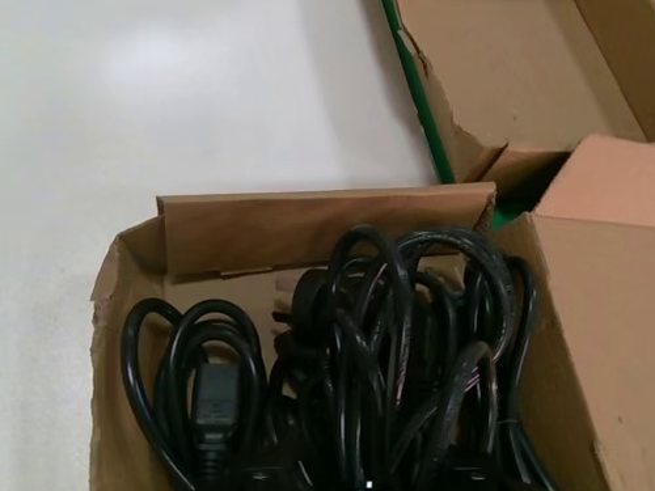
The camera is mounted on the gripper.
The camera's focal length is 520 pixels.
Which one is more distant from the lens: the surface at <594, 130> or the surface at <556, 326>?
The surface at <594, 130>.
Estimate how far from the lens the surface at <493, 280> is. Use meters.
About 0.234 m.
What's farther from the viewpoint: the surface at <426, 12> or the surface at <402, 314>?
The surface at <426, 12>.
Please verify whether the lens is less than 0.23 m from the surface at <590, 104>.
Nope.
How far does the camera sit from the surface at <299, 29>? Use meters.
About 0.371 m.
